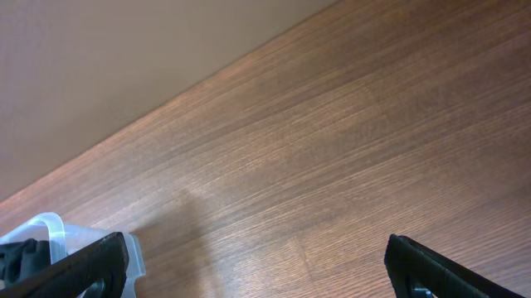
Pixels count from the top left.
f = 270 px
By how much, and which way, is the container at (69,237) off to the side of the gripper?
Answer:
I'd say 0.213 meters left.
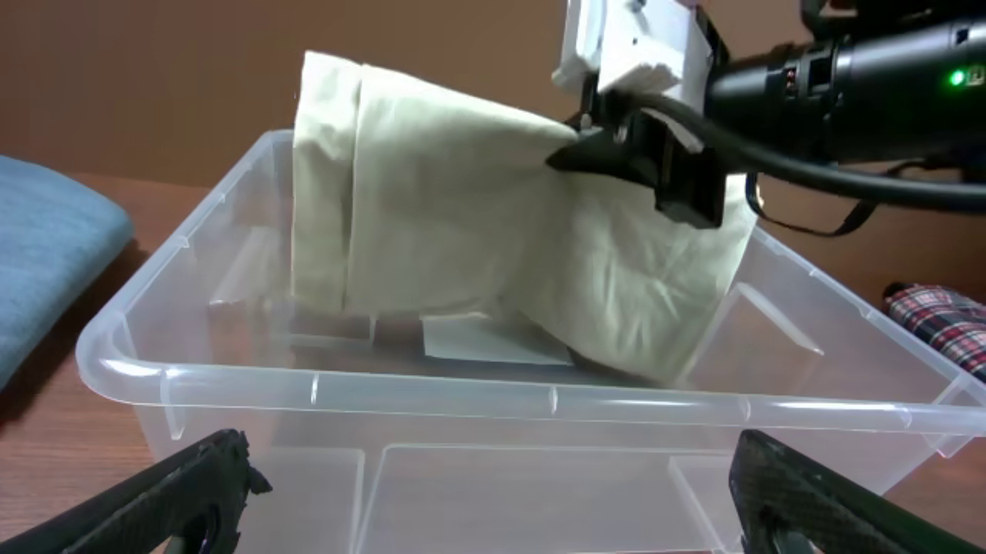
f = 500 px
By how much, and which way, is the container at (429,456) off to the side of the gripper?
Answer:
I'd say 0.026 meters left.
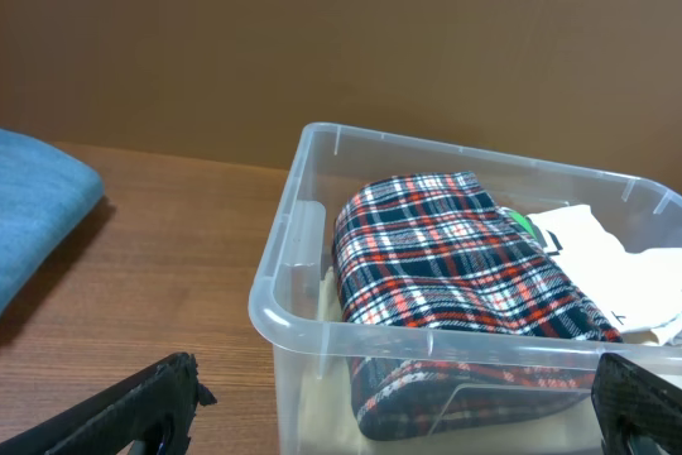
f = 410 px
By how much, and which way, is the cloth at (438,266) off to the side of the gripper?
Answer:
I'd say 0.027 meters right.
